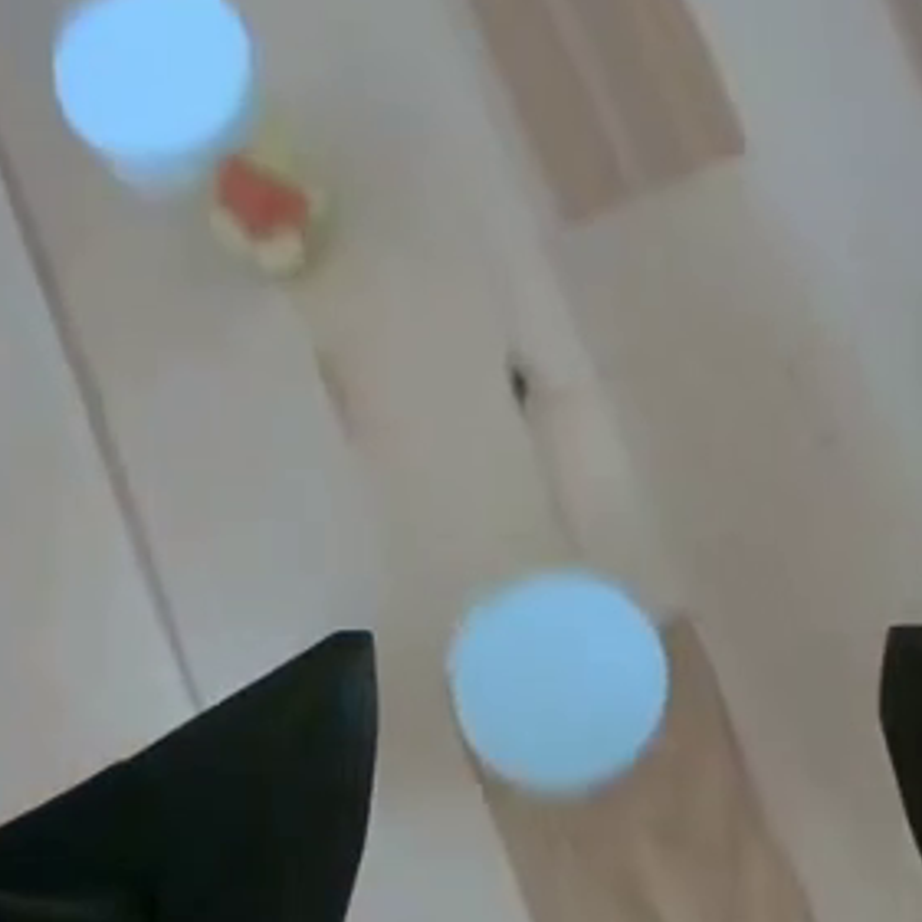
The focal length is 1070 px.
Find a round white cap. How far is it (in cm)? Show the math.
Location: (552, 657)
Edges: (541, 574), (577, 791)
Apparent size = sqrt((577 - 541)**2 + (791 - 574)**2) = 220 px
Actual size ~ 2.6 cm
Depth = focal length * actual size / apparent size = 1070 * 2.6 / 220 = 12.6 cm
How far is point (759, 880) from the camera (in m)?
0.186
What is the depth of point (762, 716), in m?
0.189
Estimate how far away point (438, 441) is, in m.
0.195
